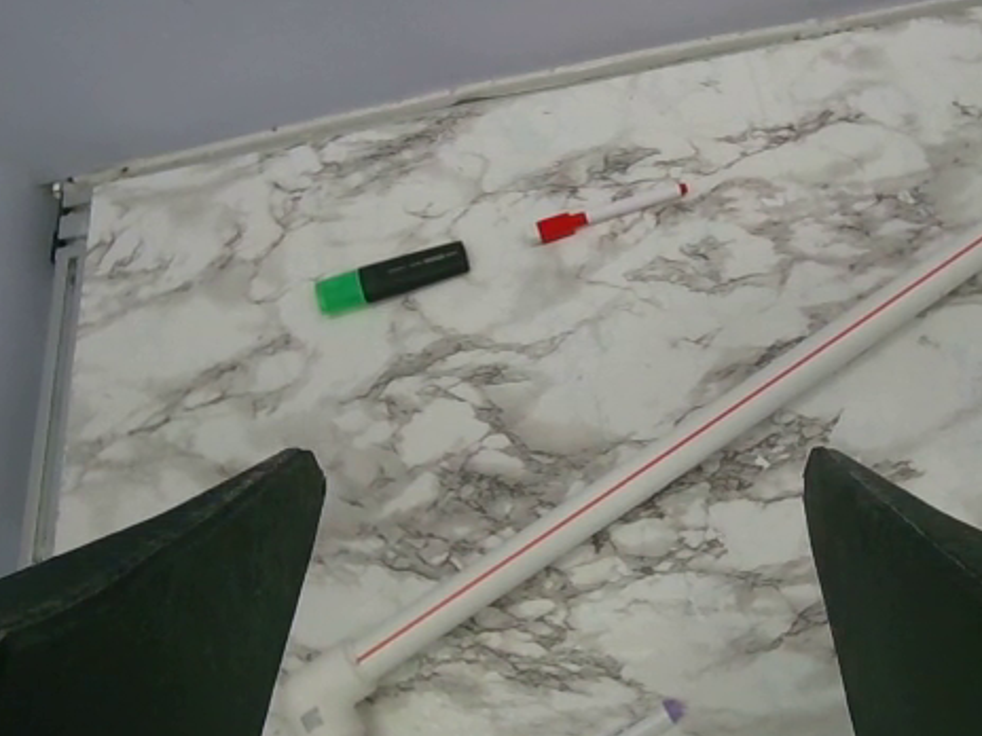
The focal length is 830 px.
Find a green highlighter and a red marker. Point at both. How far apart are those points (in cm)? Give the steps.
Green highlighter: at (396, 278), depth ~ 55.8 cm
Red marker: at (566, 225), depth ~ 56.1 cm
Offset across the image ~ 11.9 cm
Depth offset = 56.1 - 55.8 = 0.3 cm
Distance = sqrt(offset across the image**2 + depth offset**2) = sqrt(11.9**2 + 0.3**2) = 11.9 cm
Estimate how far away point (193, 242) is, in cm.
60.7
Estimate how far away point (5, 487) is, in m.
0.574
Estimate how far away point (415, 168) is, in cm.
60.5
